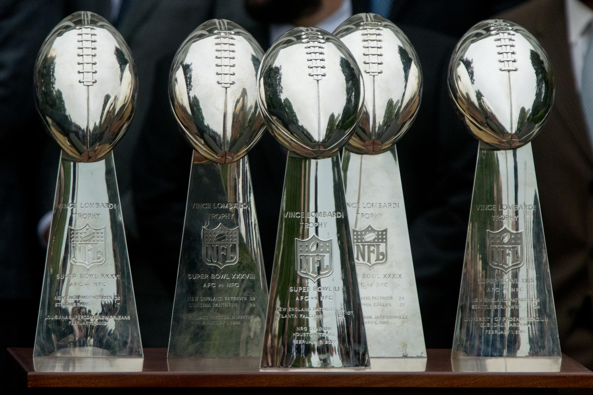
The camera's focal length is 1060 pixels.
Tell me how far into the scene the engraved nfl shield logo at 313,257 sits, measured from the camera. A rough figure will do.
Roughly 5 feet from the viewpoint.
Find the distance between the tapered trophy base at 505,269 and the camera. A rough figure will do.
It's about 6 feet away.
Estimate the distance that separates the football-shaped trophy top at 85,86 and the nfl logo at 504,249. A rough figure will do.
approx 2 feet
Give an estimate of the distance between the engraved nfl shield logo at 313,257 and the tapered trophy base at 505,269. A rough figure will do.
About 1 foot, straight-line.
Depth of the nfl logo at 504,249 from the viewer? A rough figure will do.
That's 6 feet.
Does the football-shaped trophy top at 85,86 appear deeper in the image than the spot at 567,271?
No.
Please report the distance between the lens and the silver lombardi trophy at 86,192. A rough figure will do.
Looks like 6 feet.
